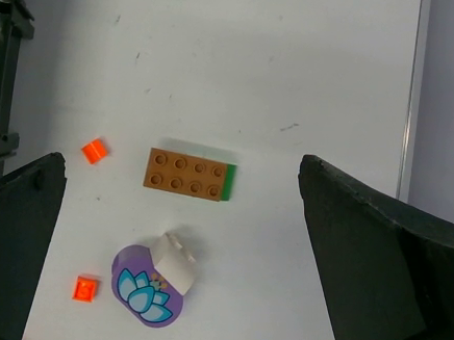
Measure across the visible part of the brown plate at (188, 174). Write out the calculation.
Physical size ≈ 3.1 cm
Opposite edges: (185, 194), (193, 156)
Apparent size = √((193 − 185)² + (194 − 156)²) = 39 px
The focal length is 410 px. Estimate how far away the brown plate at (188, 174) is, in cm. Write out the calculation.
Distance = focal length × physical size / apparent size = 410 × 3.1 / 39 = 32.6 cm
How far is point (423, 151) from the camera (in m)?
0.419
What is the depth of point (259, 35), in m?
0.374
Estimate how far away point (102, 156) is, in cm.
33.9
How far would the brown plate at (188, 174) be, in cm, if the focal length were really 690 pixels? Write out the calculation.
Distance = focal length × physical size / apparent size = 690 × 3.1 / 39 = 54.8 cm
